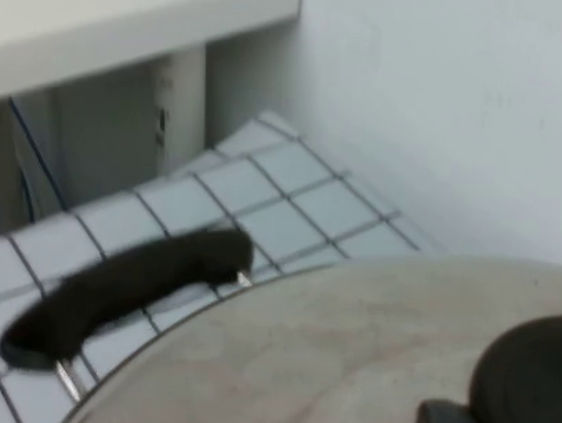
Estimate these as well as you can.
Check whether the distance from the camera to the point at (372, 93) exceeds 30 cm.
yes
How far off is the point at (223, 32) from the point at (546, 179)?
Best guess: 23.6 cm.
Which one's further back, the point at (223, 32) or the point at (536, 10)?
My answer is the point at (223, 32).
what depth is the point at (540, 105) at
The camera is 44.6 cm from the point at (540, 105).
